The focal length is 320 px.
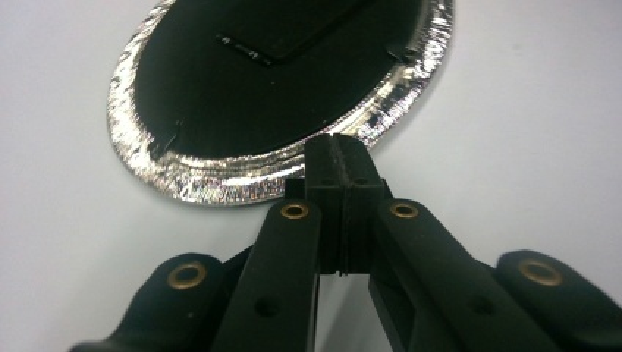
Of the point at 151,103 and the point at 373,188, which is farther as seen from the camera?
the point at 151,103

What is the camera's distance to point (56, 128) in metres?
0.127

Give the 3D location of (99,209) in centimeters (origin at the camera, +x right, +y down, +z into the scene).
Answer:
(-7.5, 1.2, 11.2)

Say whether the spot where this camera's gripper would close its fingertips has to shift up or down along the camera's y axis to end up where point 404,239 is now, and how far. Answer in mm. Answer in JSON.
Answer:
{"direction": "down", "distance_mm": 18}

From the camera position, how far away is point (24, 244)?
10.7cm

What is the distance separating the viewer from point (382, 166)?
0.114 metres

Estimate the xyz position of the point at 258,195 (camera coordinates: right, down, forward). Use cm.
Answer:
(-1.7, 0.6, 10.2)

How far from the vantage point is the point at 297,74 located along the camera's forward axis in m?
0.122

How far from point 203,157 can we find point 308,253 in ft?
0.203

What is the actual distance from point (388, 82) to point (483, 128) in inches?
1.57

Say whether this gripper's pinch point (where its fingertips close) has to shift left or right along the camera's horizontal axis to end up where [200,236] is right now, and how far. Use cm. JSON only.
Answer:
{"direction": "left", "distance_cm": 4.2}

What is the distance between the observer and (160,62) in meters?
0.133

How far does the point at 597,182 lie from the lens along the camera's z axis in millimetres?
108

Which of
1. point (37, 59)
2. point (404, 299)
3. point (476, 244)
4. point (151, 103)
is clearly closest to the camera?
point (404, 299)

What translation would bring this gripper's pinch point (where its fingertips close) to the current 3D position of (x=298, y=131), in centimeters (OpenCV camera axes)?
(-0.9, -1.1, 0.0)

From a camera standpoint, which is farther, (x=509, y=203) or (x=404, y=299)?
(x=509, y=203)

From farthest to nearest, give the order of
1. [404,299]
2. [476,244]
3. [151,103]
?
[151,103], [476,244], [404,299]

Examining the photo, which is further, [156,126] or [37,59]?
[37,59]

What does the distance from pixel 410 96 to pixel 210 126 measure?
76 mm

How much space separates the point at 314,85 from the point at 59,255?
0.105 meters

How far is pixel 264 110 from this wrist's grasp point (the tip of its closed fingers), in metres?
0.029

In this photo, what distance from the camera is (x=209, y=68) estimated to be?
128 mm

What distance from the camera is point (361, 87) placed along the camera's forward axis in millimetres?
115

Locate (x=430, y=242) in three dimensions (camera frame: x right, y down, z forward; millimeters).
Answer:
(24, 13, 64)

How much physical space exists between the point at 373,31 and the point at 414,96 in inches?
1.29

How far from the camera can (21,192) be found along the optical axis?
0.378ft

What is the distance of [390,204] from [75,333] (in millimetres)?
99
